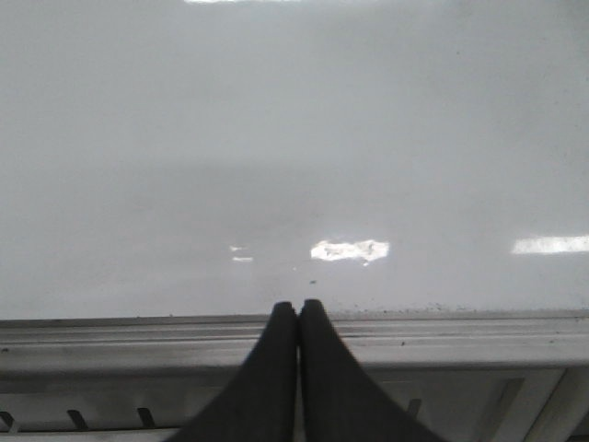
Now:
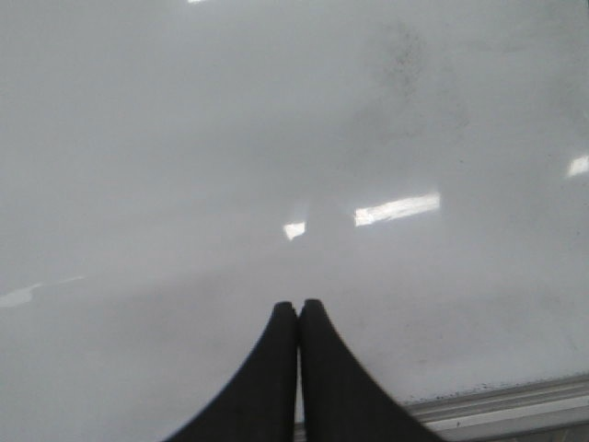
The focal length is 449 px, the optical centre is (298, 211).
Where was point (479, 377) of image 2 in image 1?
[434, 295]
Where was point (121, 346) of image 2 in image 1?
[20, 187]
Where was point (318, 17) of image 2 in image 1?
out of view
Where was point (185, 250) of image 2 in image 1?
[127, 88]
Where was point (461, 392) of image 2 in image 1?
[412, 310]
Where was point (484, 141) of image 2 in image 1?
[486, 38]
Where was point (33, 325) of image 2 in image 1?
out of view
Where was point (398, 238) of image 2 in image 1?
[375, 124]
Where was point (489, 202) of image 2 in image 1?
[479, 104]
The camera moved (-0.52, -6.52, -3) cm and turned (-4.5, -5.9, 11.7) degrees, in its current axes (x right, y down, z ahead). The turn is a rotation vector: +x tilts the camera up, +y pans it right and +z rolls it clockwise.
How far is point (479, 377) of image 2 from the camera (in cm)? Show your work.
Match in image 1: (434, 295)
Lens distortion: small
Corrected for the turn = (434, 295) rotated by (4.5, 5.9, -11.7) degrees = (496, 227)
Parallax in y = 227 − 377 = -150 px
Pixels from centre = 227 − 211 = 16 px
Depth = (focal length × move down − pixels from centre × move ahead) / parallax = (449 × (-6.52) − 16 × (-3)) / (-150) = (-2927.48 − (-48)) / (-150) = -2879.48 / (-150) = 19.2 cm
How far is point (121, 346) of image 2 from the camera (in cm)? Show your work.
Match in image 1: (20, 187)
Lens distortion: small
Corrected for the turn = (20, 187) rotated by (4.5, 5.9, -11.7) degrees = (77, 203)
Parallax in y = 203 − 346 = -143 px
Pixels from centre = 203 − 211 = -8 px
Depth = (focal length × move down − pixels from centre × move ahead) / parallax = (449 × (-6.52) − (-8) × (-3)) / (-143) = (-2927.48 − 24) / (-143) = -2951.48 / (-143) = 20.6 cm
